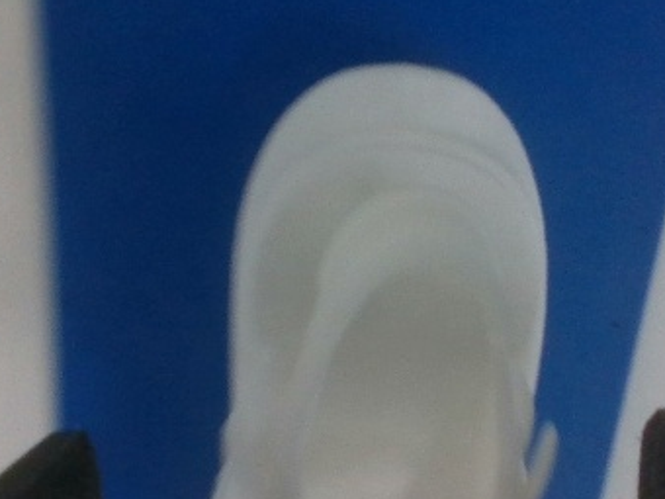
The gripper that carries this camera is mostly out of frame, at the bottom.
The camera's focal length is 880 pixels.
How far to go forward till I'm level with the shoe? (Unit: cm) Just the number.
Answer: 3.0
Shift needed to aim at the shoe, excluding any forward motion? (Unit: cm)
Answer: right by 0.2; up by 0.2
